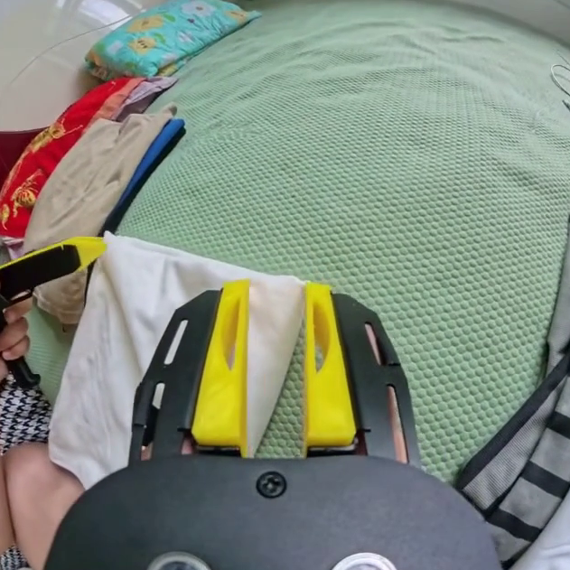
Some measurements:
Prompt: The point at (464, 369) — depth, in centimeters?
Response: 14.1 cm.

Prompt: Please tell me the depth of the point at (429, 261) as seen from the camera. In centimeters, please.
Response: 17.2 cm.

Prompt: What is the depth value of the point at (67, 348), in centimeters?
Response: 26.6 cm.

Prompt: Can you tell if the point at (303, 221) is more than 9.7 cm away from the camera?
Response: Yep.

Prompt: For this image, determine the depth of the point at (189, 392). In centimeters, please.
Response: 6.7 cm.

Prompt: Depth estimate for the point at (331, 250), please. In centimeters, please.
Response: 19.7 cm.

